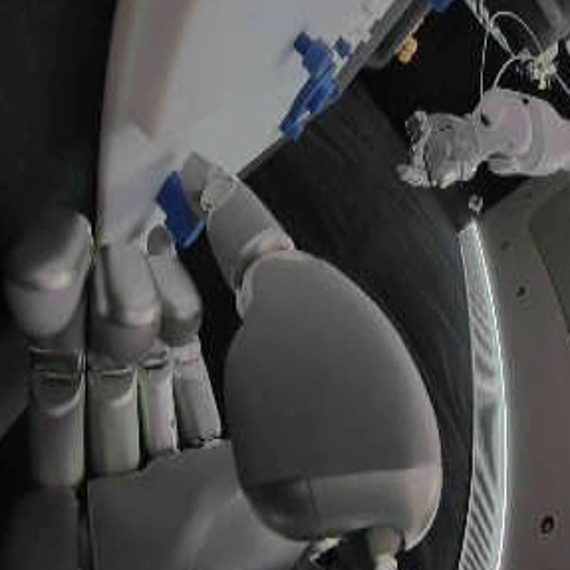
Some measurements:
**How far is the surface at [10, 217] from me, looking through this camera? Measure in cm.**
4.6 cm

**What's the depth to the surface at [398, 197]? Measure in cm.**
171.7 cm

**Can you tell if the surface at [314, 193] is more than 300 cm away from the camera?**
no

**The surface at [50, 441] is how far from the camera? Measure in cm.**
5.4 cm

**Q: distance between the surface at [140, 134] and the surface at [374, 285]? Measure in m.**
1.186 m

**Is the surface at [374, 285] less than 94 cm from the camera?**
no

